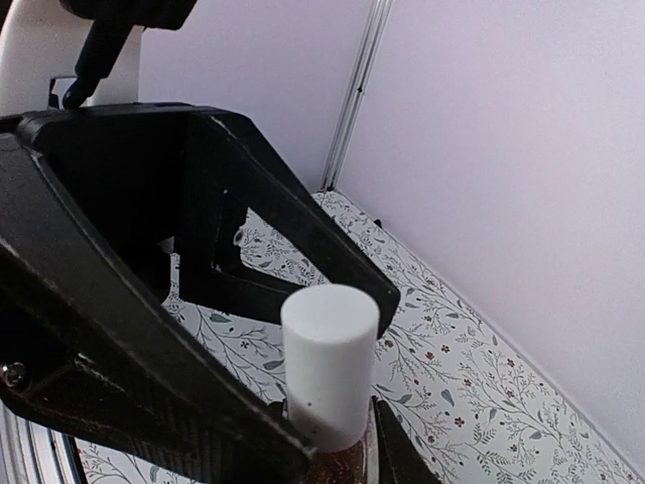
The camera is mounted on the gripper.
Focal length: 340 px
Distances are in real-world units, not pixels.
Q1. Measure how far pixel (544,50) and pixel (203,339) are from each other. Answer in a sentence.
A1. The vector from pixel (544,50) to pixel (203,339) has a length of 73.5cm.

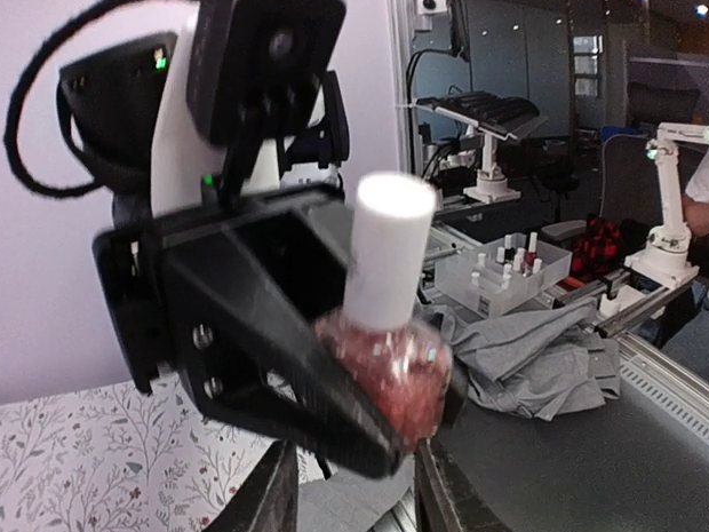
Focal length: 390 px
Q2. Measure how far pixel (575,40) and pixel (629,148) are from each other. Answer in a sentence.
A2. The vector from pixel (575,40) to pixel (629,148) has a length of 335.4cm.

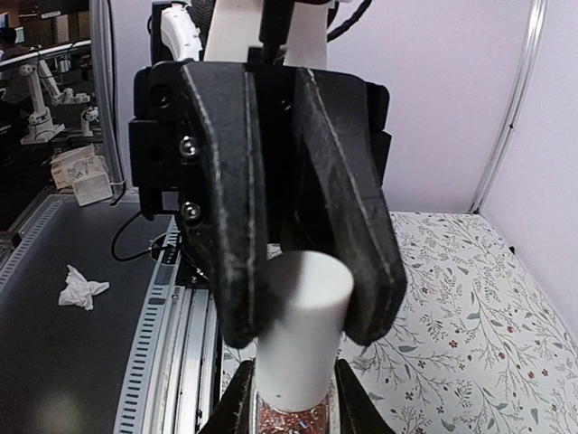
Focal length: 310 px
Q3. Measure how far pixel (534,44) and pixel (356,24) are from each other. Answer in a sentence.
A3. The vector from pixel (534,44) to pixel (356,24) has a length of 50.5cm.

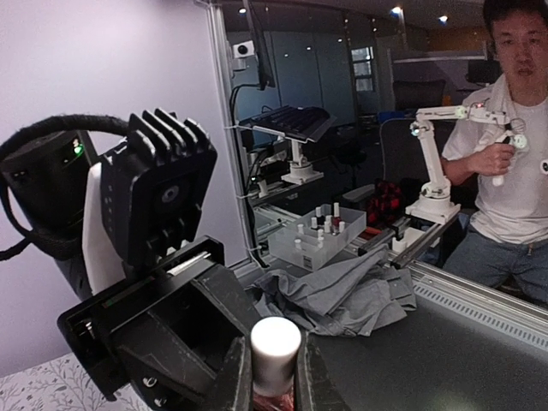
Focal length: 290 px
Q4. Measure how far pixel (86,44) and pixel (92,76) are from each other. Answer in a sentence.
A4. The vector from pixel (86,44) to pixel (92,76) has a length of 7.5cm.

